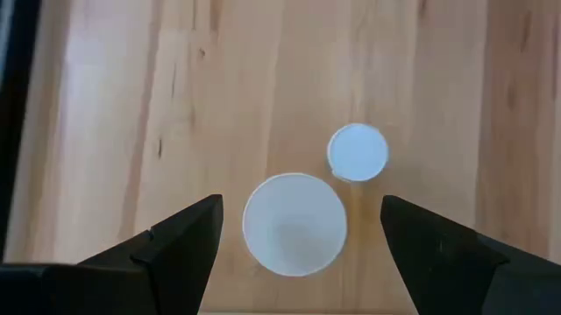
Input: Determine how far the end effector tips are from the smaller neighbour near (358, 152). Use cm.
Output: It's 3.8 centimeters.
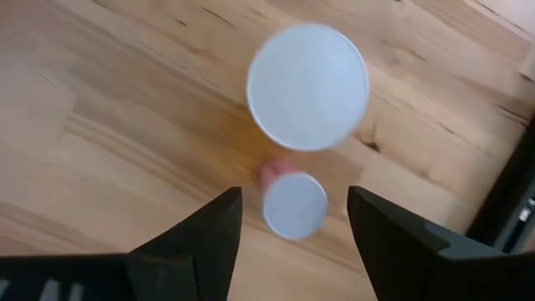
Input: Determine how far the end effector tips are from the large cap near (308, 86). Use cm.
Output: It's 4.4 centimeters.
